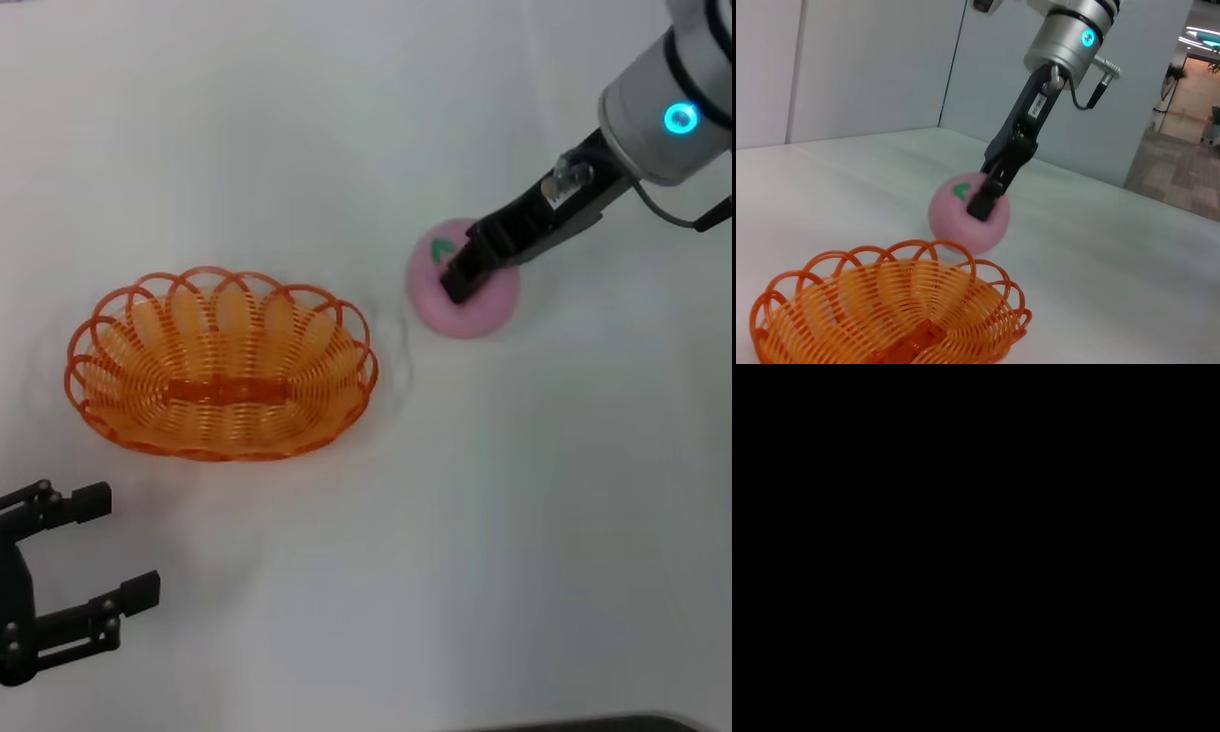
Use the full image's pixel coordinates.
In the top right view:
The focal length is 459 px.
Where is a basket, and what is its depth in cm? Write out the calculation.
Position in the image: (888, 311)
Endpoints: (755, 301), (1024, 301)
Apparent size = 1024 - 755 = 269 px
Real size ≈ 15.9 cm
Depth = focal length × real size / apparent size = 459 × 15.9 / 269 = 27.1 cm
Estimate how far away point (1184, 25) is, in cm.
69.3
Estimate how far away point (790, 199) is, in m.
0.427
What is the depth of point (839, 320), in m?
0.268
